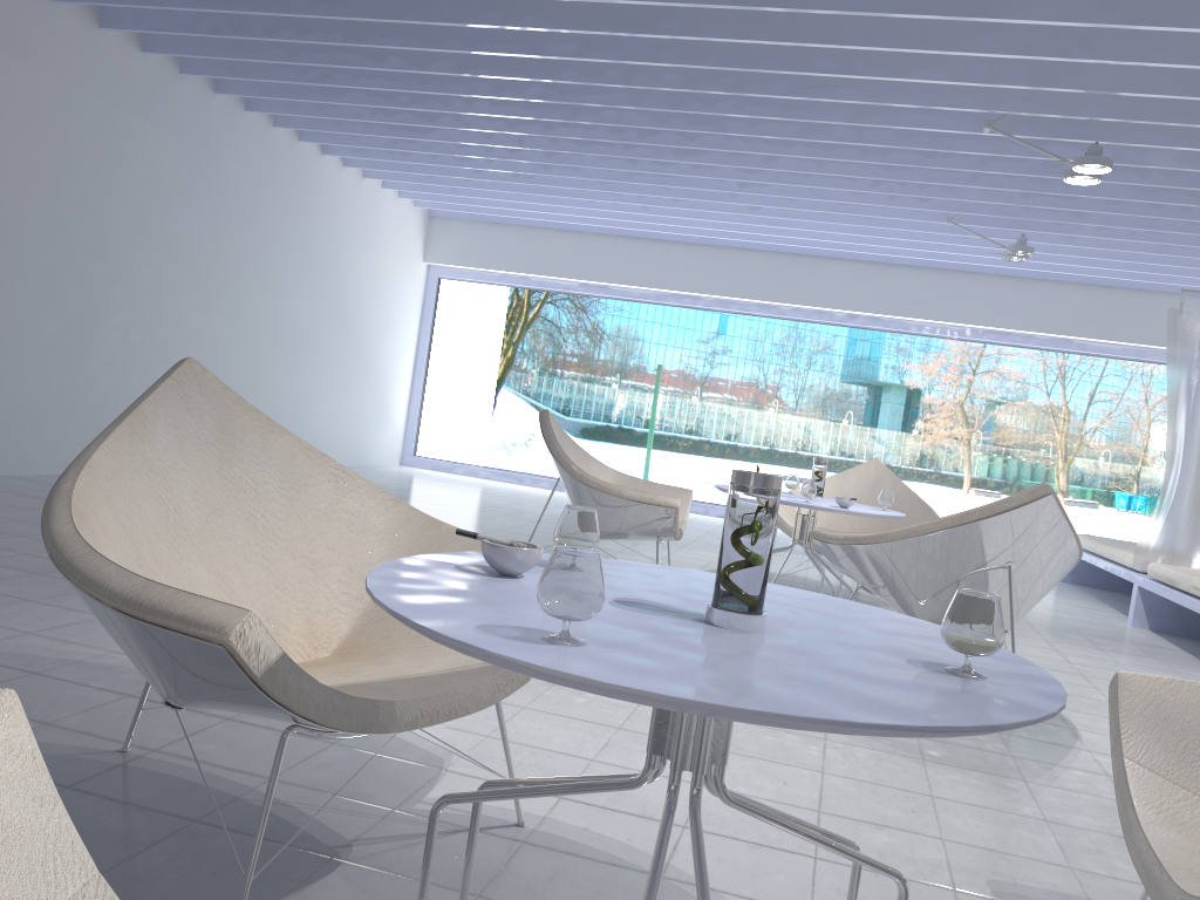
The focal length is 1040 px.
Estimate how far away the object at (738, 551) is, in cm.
124.8
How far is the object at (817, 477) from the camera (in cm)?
455.4
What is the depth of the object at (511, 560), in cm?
136.9
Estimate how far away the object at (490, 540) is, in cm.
138.0
